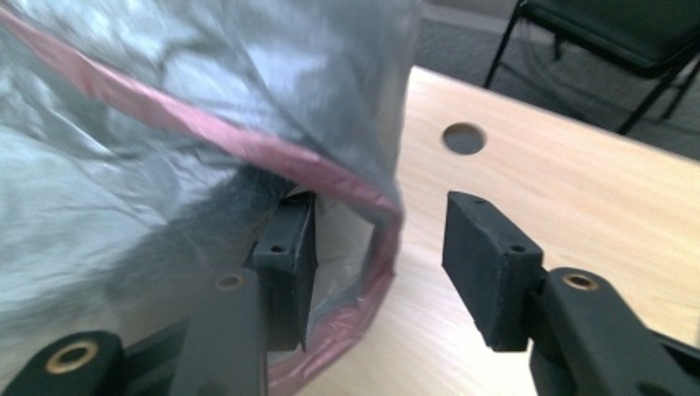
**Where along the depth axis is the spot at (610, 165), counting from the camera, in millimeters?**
380 millimeters

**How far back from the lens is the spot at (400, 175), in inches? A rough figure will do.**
16 inches

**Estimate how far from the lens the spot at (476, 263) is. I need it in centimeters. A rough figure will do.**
8 centimeters

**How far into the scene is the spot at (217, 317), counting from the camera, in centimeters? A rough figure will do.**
6 centimeters

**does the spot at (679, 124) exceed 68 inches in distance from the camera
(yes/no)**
no

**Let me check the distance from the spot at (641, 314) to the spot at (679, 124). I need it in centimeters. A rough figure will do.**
122 centimeters

